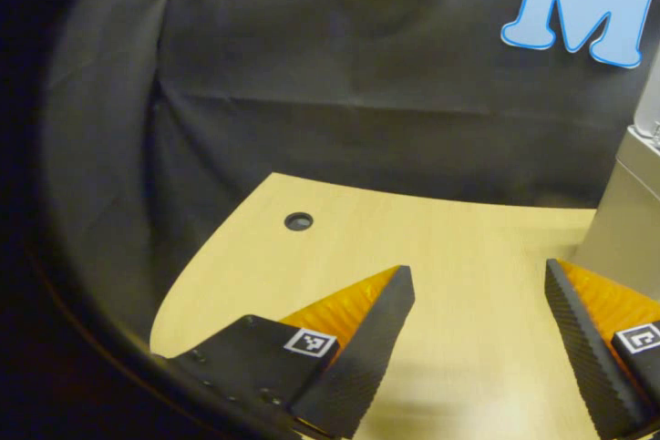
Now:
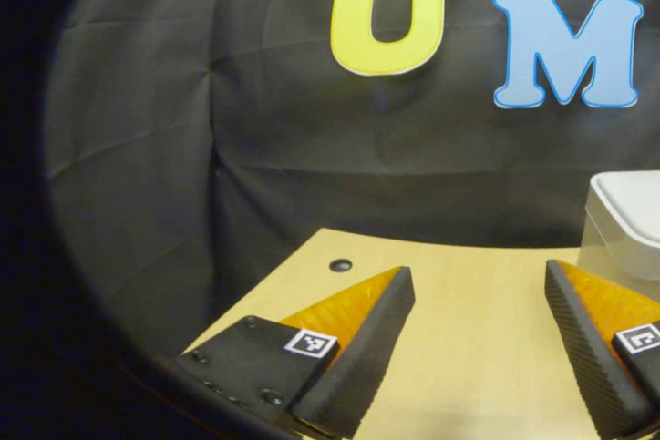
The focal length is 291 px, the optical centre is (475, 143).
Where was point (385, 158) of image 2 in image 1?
[360, 89]
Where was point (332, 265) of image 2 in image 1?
[288, 221]
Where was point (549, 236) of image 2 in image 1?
[533, 192]
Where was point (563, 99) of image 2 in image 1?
[571, 47]
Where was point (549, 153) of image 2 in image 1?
[547, 103]
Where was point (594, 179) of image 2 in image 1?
[625, 131]
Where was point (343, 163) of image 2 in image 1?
[307, 93]
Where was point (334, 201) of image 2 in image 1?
[289, 140]
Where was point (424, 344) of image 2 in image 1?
[419, 321]
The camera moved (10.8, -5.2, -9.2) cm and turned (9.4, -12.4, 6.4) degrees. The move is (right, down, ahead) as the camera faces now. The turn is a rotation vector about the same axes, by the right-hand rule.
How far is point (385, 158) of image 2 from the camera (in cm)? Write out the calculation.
Match in image 1: (360, 89)
Lens distortion: too large to triangulate
Depth by eye ≈ 70.7 cm
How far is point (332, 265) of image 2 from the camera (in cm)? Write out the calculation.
Match in image 1: (288, 221)
Lens distortion: too large to triangulate
Depth by eye ≈ 57.4 cm
